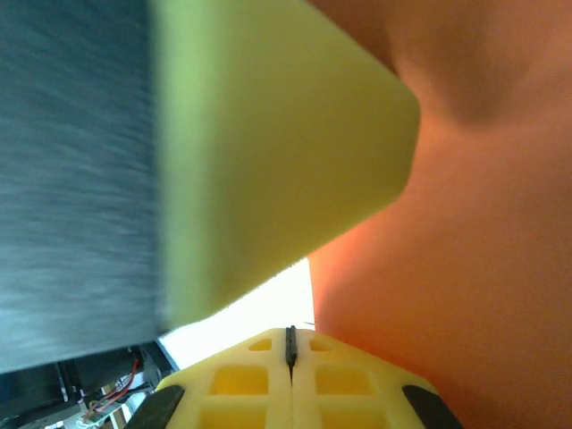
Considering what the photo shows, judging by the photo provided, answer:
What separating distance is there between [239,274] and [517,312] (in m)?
0.05

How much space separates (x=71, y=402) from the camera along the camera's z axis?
0.33 meters

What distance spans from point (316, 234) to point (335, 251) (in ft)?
0.18

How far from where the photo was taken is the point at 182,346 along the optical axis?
260 millimetres

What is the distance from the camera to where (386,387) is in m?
0.06

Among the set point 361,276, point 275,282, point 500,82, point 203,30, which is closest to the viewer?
point 203,30

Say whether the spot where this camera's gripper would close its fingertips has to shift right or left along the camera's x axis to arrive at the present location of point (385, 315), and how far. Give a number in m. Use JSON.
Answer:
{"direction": "right", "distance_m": 0.023}

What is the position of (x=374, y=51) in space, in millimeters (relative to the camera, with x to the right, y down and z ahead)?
(18, -34, 71)

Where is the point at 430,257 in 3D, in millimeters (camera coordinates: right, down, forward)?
(30, 8, 73)

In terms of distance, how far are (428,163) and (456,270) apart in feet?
0.07

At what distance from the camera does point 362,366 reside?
0.07 meters

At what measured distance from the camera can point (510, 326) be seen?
64 mm

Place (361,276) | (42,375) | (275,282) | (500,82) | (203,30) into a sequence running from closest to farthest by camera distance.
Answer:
(203,30), (500,82), (361,276), (275,282), (42,375)

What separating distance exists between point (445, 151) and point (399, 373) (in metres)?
0.04

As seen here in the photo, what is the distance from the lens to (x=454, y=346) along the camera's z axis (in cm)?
7.4

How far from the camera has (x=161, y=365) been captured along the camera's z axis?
0.32m

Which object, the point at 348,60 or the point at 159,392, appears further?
the point at 159,392

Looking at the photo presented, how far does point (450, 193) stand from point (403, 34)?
0.03 meters

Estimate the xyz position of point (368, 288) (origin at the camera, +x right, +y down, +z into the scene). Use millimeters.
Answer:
(21, 18, 90)

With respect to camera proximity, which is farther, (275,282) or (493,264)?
(275,282)

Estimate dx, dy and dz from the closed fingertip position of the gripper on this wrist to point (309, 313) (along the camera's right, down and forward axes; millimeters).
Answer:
(6, -3, 22)

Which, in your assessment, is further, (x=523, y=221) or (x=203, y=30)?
(x=523, y=221)

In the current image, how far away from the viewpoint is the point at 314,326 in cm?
11.5

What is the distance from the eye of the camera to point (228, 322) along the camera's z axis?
0.571 ft

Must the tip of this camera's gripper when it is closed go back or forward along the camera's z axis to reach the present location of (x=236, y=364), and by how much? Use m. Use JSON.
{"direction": "back", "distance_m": 0.022}

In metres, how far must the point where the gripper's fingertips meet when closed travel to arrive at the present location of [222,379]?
0.03
